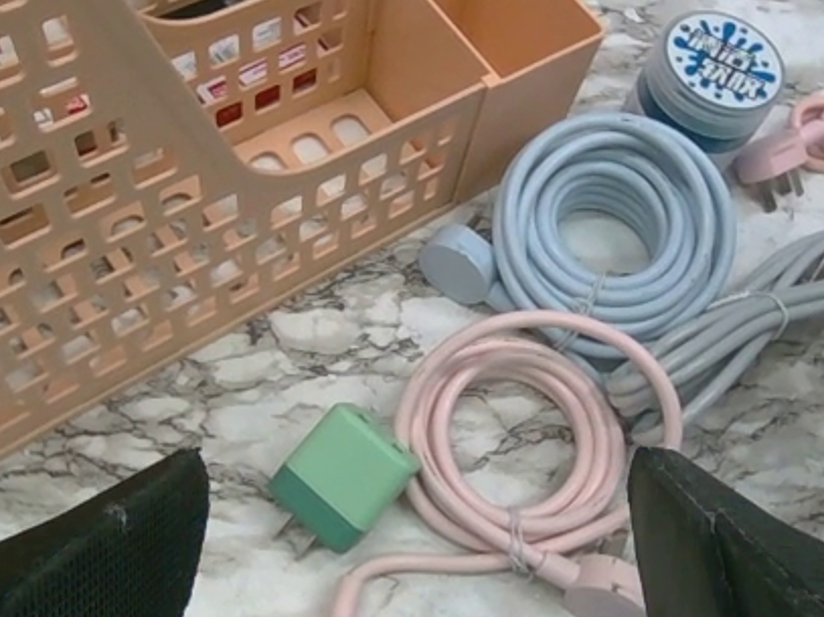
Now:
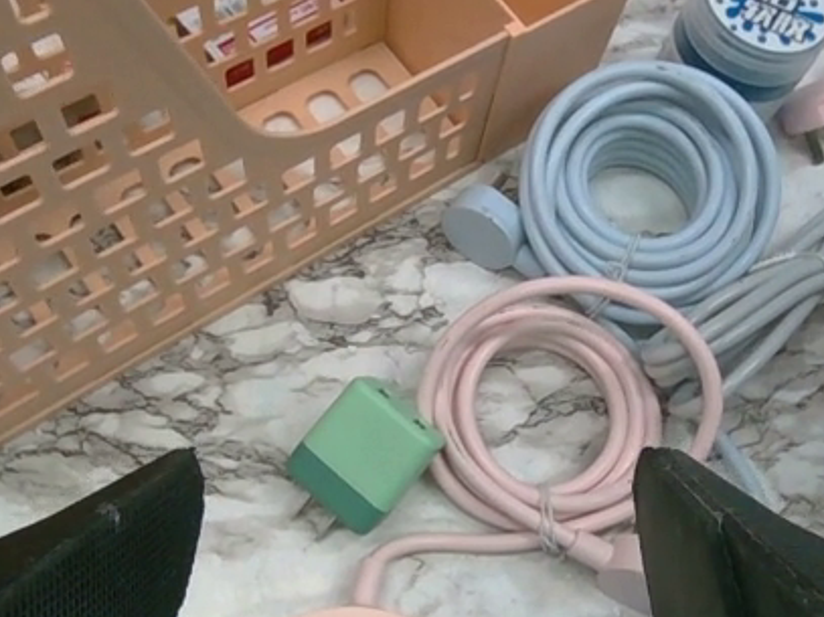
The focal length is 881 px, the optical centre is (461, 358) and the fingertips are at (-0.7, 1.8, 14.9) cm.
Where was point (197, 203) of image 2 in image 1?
[191, 235]
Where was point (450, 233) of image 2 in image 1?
[426, 269]
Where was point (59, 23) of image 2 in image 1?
[81, 64]
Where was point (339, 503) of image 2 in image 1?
[320, 523]
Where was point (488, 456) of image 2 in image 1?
[462, 480]
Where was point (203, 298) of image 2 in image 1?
[191, 326]
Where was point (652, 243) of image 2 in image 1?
[617, 282]
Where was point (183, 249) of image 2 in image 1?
[174, 279]
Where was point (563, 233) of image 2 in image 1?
[534, 271]
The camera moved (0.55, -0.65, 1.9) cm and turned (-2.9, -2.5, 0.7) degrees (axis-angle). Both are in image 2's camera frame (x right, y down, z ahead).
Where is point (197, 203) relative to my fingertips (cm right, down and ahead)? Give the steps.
Match in image 1: (191, 235)
Lens distortion: small
Corrected for the turn = (191, 235) rotated by (2.9, 2.5, -0.7) degrees = (229, 194)
Shift in x = 229 - 197 = 32 px
Pixels from centre = 229 - 461 = -232 px
Depth = (focal length * move right - pixels from centre * move ahead) / shift = (881 * 0.55 - (-232) * 1.9) / 32 = (484.55 - (-440.8)) / 32 = 925.35 / 32 = 28.9 cm
Right of the camera = (x - centre x) * depth / focal length = (197 - 461) * 28.9 / 881 = -8.7 cm
Down from the camera = (y - centre y) * depth / focal length = (203 - 358) * 28.9 / 881 = -5.1 cm
From the fingertips = (right, down, depth) - fingertips = (-8.7, -5.1, 28.9) - (-0.7, 1.8, 14.9) = (-8.0, -6.9, 14.0) cm
Between the fingers? no
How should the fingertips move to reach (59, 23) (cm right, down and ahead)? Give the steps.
Match in image 1: (81, 64)
Lens distortion: small
Corrected for the turn = (81, 64) rotated by (2.9, 2.5, -0.7) degrees = (116, 24)
Shift in x = 116 - 59 = 57 px
Pixels from centre = 116 - 461 = -345 px
Depth = (focal length * move right - pixels from centre * move ahead) / shift = (881 * 0.55 - (-345) * 1.9) / 57 = (484.55 - (-655.5)) / 57 = 1140.05 / 57 = 20.0 cm
Right of the camera = (x - centre x) * depth / focal length = (59 - 461) * 20.0 / 881 = -9.1 cm
Down from the camera = (y - centre y) * depth / focal length = (23 - 358) * 20.0 / 881 = -7.6 cm
From the fingertips = (right, down, depth) - fingertips = (-9.1, -7.6, 20.0) - (-0.7, 1.8, 14.9) = (-8.4, -9.4, 5.1) cm
Between the fingers? no
